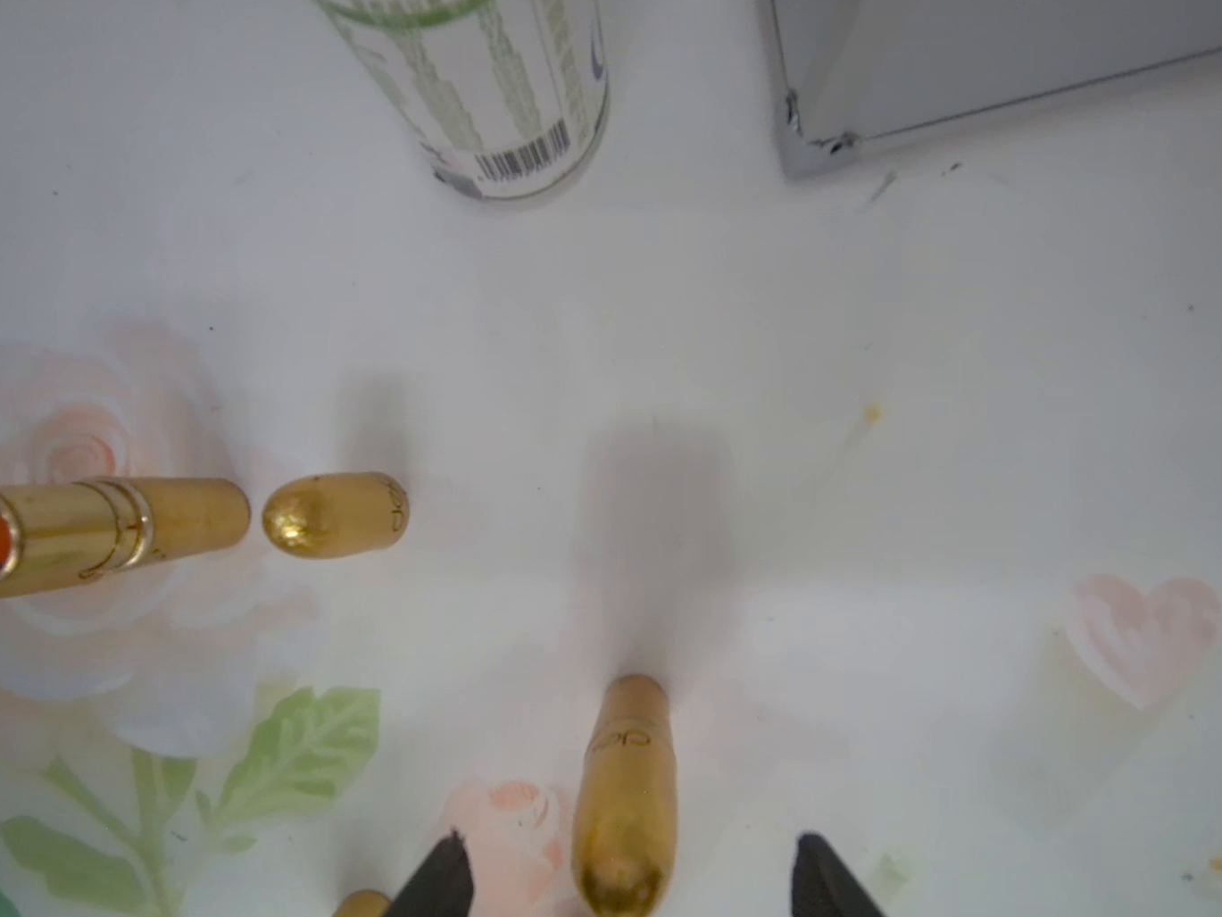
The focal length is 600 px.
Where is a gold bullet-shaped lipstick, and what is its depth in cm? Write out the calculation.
Location: (623, 816)
Edges: (578, 798), (676, 803)
Size in the image = √((676 - 578)² + (803 - 798)²) = 98 px
True size ≈ 1.7 cm
Depth = focal length × true size / size in the image = 600 × 1.7 / 98 = 10.4 cm
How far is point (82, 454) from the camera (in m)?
0.165
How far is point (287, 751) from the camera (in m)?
0.168
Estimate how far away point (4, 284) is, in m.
0.162
